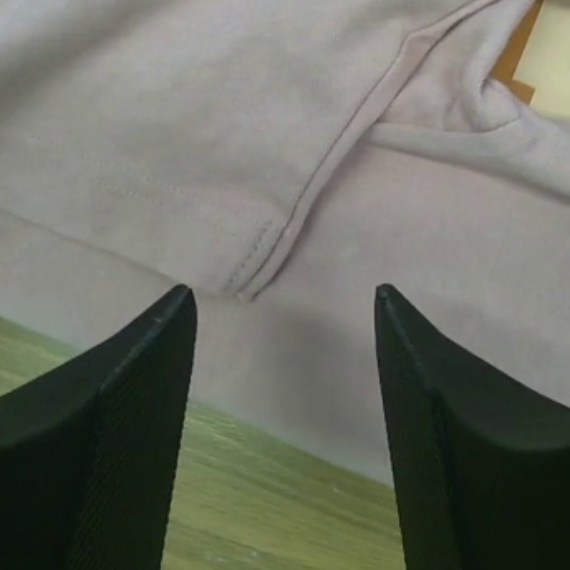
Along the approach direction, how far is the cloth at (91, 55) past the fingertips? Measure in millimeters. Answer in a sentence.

Looking down the gripper's axis, the fingertips are behind the cloth at (91, 55) by 85 mm.

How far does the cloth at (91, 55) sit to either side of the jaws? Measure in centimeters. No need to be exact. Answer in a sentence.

The left-right offset of the cloth at (91, 55) with respect to the end effector is 6 cm to the left.

